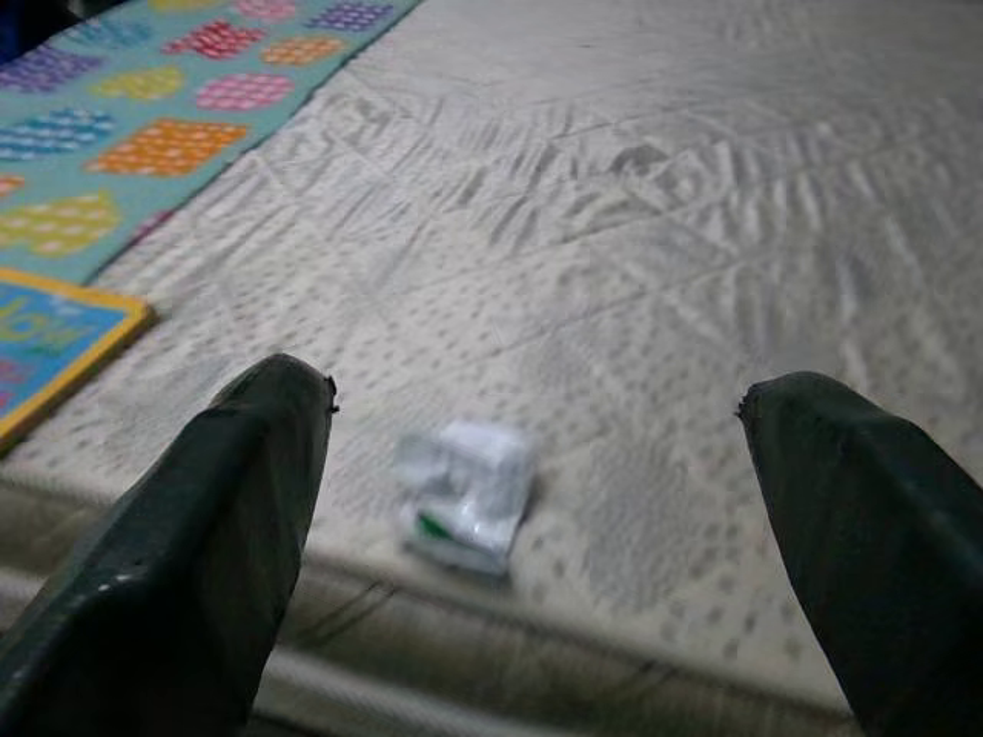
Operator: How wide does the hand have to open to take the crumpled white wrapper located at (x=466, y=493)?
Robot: 7.5 cm
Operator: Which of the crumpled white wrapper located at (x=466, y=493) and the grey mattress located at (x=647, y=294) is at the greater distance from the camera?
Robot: the grey mattress
